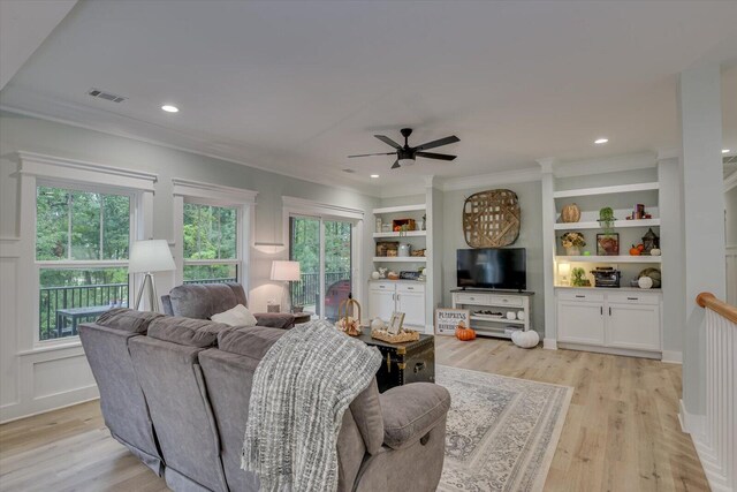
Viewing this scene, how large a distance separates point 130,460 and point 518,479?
241 centimetres

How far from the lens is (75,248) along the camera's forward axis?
3631 millimetres

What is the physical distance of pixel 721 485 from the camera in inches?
84.0

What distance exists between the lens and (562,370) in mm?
4371

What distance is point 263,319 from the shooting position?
4.28m

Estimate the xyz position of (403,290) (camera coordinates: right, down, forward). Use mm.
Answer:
(614, 785, 6836)

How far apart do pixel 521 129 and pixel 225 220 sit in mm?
3641

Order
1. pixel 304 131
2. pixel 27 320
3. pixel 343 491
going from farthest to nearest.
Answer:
pixel 304 131
pixel 27 320
pixel 343 491

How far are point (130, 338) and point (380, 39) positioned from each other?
227 cm

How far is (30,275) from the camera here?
130 inches

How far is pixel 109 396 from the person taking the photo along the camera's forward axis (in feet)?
8.18

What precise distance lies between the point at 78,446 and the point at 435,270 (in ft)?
16.7

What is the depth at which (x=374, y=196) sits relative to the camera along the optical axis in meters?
7.46

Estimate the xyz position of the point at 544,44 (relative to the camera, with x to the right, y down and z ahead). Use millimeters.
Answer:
(1123, -1289, 2502)

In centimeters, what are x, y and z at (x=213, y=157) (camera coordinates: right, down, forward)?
(-186, -107, 471)

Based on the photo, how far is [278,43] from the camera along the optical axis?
247 centimetres

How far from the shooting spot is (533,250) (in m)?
6.03

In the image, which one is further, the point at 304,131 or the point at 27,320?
the point at 304,131

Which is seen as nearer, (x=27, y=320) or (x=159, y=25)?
(x=159, y=25)

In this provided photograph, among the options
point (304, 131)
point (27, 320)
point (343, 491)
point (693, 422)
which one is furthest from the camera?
point (304, 131)

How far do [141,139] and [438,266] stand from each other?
15.3 feet

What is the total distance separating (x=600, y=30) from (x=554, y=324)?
4.02m

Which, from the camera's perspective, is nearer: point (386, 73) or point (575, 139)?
point (386, 73)
